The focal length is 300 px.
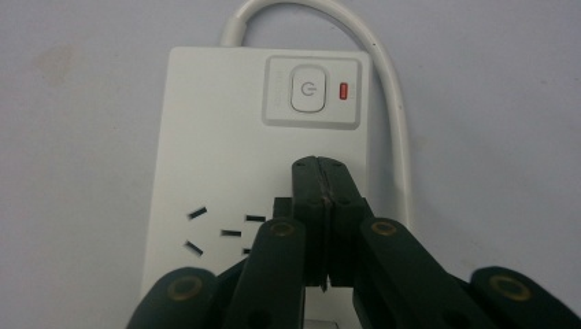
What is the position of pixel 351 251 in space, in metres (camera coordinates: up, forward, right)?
(-0.022, 0.074, 0.015)

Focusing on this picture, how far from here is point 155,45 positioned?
153 millimetres

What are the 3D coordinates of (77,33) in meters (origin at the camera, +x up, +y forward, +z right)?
(0.069, 0.157, -0.113)

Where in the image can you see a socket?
(224,230)

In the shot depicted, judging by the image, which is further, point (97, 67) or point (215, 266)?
point (97, 67)

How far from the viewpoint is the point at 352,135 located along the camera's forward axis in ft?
0.379

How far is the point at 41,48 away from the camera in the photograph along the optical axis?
158 mm

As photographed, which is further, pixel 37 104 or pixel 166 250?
pixel 37 104

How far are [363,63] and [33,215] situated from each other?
0.173 m

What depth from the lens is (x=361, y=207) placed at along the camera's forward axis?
0.073 meters

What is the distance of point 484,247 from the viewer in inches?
5.14

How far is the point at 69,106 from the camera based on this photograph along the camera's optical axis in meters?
0.153

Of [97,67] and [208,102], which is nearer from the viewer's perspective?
[208,102]

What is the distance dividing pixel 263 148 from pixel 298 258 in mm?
63

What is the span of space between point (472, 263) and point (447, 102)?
2.90 inches

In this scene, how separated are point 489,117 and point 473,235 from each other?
0.055 meters

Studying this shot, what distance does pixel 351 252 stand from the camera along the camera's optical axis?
0.243 feet

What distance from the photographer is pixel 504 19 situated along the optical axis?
0.141 meters

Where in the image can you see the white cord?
(393, 88)

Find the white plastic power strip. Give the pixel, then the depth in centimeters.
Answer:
[226,137], 12.0 centimeters

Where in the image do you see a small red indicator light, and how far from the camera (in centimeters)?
(344,89), 11.6 centimeters
